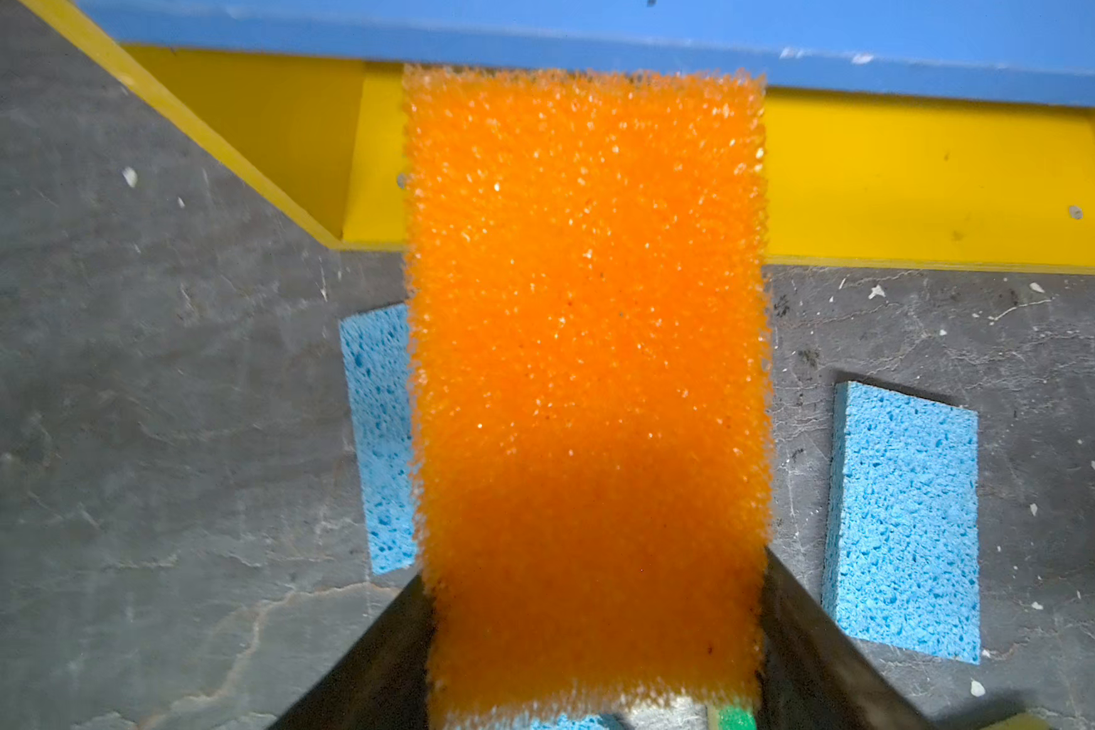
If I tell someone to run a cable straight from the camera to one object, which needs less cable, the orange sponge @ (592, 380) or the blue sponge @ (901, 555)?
the orange sponge
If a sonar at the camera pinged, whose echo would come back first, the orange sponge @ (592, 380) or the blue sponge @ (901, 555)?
the orange sponge
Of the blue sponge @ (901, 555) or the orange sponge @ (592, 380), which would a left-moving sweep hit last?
the orange sponge
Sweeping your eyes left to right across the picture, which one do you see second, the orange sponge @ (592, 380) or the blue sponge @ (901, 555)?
the blue sponge
